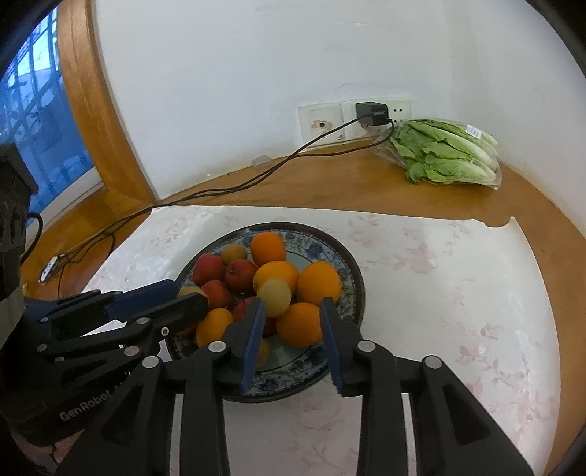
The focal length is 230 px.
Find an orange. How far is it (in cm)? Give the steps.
Position in the image: (320, 281)
Endpoints: (298, 283), (341, 283)
Size in the image = 341 - 298 = 43 px
Actual size ~ 3.1 cm
Depth = focal length * actual size / size in the image = 230 * 3.1 / 43 = 16.6 cm
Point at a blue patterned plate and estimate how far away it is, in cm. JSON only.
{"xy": [292, 369], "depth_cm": 13.8}
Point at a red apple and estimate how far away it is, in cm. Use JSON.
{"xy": [208, 268], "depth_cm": 18.8}
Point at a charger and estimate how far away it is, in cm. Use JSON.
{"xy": [371, 113], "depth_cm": 33.0}
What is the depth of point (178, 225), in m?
0.317
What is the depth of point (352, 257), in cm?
18.4
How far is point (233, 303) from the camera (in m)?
0.174
